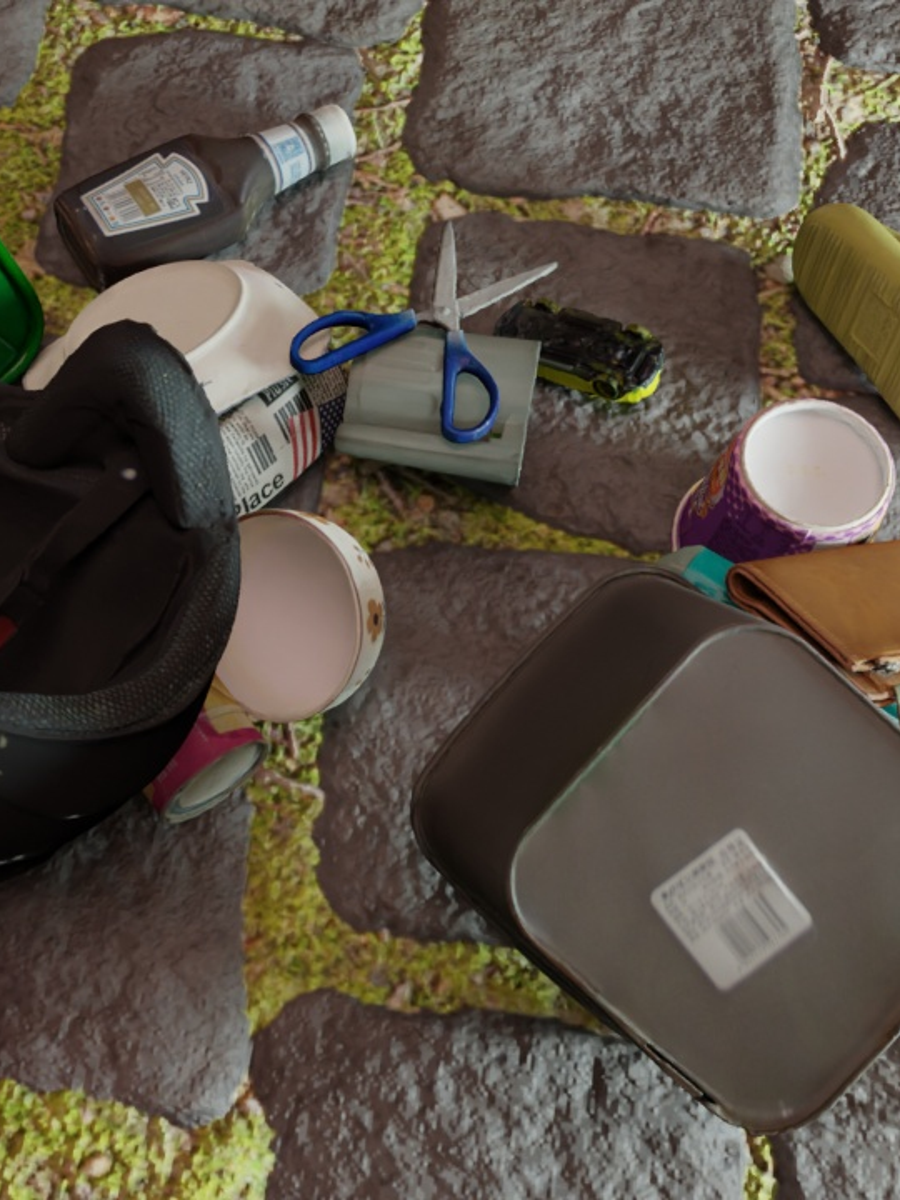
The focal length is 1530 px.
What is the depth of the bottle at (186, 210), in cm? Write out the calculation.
Edges: (66, 250), (356, 135)
True size ≈ 19.8 cm
Size in the image = √((356 - 66)² + (250 - 135)²) = 312 px
Distance from the camera = focal length × true size / size in the image = 1530 × 19.8 / 312 = 97.1 cm
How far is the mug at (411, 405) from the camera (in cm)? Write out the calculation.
Edges: (347, 382), (532, 413)
True size ≈ 10.6 cm
Size in the image = √((532 - 347)² + (413 - 382)²) = 188 px
Distance from the camera = focal length × true size / size in the image = 1530 × 10.6 / 188 = 86.3 cm
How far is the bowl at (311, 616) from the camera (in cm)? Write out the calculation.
Edges: (295, 510), (295, 722)
True size ≈ 11.4 cm
Size in the image = 722 - 510 = 212 px
Distance from the camera = focal length × true size / size in the image = 1530 × 11.4 / 212 = 82.3 cm
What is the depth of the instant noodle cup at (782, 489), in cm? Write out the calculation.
Edges: (675, 511), (896, 472)
True size ≈ 12.4 cm
Size in the image = √((896 - 675)² + (511 - 472)²) = 224 px
Distance from the camera = focal length × true size / size in the image = 1530 × 12.4 / 224 = 84.7 cm
